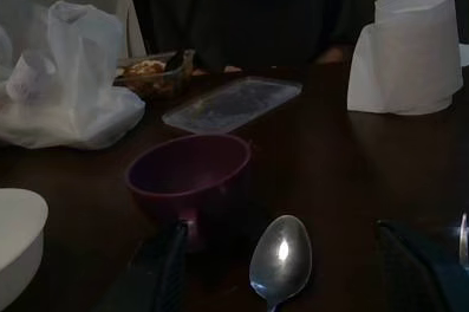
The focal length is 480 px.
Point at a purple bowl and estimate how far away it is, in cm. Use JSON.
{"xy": [190, 180], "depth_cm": 39.9}
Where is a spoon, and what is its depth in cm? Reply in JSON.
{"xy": [280, 265], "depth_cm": 30.2}
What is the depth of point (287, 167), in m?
0.46
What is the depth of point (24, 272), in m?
0.33
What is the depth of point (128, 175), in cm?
35.5
